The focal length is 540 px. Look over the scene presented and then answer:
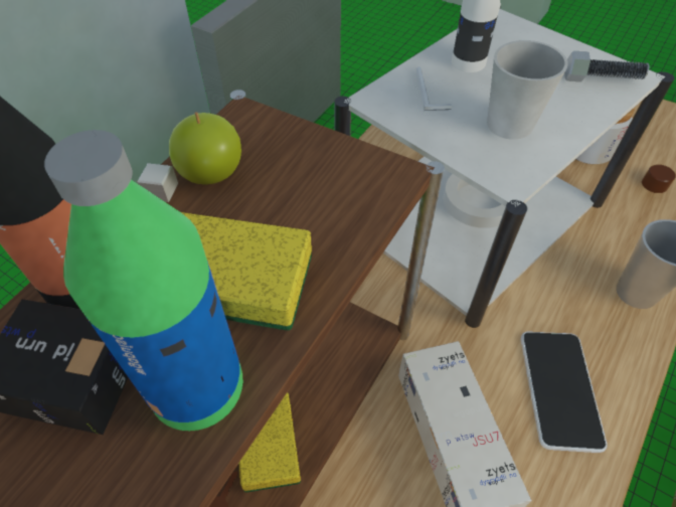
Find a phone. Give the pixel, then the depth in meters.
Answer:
(562,392), 0.691 meters

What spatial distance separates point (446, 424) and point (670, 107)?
0.793m

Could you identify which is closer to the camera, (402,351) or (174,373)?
(174,373)

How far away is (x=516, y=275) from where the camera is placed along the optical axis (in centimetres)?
80.0

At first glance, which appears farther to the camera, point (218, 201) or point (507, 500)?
point (507, 500)

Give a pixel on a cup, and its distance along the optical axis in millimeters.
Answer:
(519, 94), 586 millimeters

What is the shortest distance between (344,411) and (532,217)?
0.434 meters

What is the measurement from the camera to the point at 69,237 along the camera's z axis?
22.7 centimetres

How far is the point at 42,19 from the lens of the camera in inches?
54.04

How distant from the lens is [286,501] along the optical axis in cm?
59.9

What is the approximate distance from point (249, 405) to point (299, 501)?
29.3cm

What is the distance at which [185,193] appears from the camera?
48.3 centimetres

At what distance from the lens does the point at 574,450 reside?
2.138 ft

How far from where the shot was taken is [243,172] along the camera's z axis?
49.9 centimetres

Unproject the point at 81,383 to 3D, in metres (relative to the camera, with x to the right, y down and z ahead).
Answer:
(-0.159, 0.081, 0.326)

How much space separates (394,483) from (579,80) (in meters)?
0.540

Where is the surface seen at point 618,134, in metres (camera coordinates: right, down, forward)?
(0.440, -0.188, 0.894)

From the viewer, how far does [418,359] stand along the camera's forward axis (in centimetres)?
65.7

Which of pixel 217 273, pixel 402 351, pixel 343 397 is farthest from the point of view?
pixel 402 351
